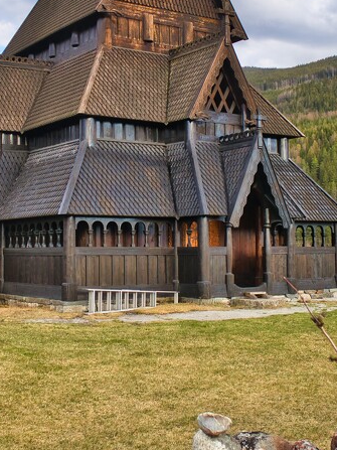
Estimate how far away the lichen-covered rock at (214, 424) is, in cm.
544.1
